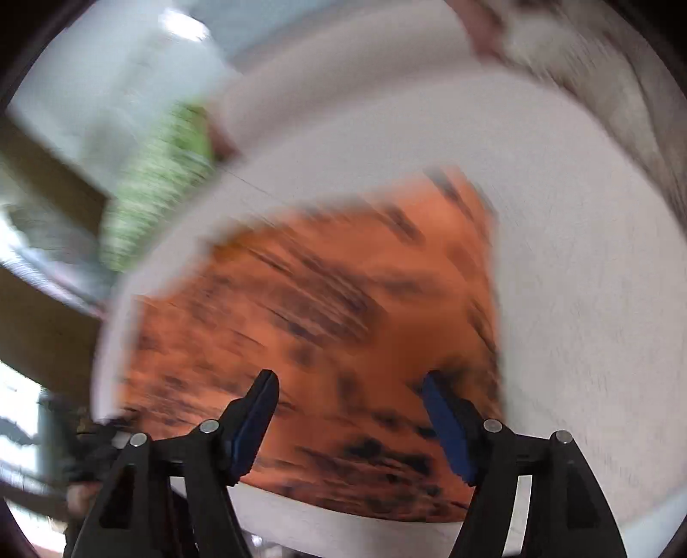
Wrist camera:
Looking at this photo, what's the depth of the spot at (351,343), in inches? No need to be exact.
7
how far away is the spot at (396,496) from the camera in this shot
Answer in inches. No need to be exact.
5
what is distance of the spot at (230,283) to the camera
Answer in inches. No need to be exact.
10
Between the spot at (297,88) and the spot at (347,276), what's closest to the camera?
spot at (347,276)
